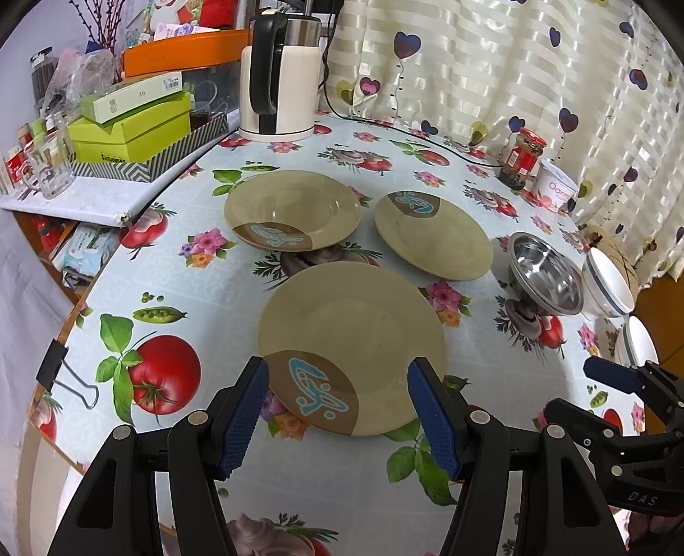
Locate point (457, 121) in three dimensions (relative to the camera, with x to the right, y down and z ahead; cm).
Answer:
(27.8, -37.9, 54.8)

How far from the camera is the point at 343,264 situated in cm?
24.9

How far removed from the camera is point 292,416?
172 mm

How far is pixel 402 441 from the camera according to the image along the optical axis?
6.70 inches

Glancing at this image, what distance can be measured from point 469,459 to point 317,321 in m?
0.17

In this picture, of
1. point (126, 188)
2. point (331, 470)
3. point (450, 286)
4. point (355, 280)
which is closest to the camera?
point (331, 470)

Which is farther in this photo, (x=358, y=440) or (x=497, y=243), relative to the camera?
(x=497, y=243)

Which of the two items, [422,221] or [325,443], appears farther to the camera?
[422,221]

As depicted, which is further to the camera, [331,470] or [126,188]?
[126,188]

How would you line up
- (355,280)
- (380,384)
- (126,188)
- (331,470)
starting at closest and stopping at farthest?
1. (331,470)
2. (380,384)
3. (355,280)
4. (126,188)

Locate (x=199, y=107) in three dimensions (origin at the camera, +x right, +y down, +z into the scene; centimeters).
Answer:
(-26.1, -32.0, 39.4)

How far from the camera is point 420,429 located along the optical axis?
0.583 ft

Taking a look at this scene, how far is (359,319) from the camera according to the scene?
226 millimetres

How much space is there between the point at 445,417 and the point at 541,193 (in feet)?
2.06

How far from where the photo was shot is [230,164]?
36.6 cm

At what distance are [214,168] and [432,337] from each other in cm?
36.0

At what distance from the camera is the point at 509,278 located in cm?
30.0

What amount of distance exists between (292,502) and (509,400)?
0.20 meters

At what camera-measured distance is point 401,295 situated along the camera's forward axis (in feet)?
0.79

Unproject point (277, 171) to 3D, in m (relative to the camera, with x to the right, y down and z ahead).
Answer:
(-0.080, -0.136, 0.329)

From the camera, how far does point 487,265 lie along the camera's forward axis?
0.28 metres

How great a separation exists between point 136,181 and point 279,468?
0.43m

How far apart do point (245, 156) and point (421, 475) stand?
45.4 centimetres
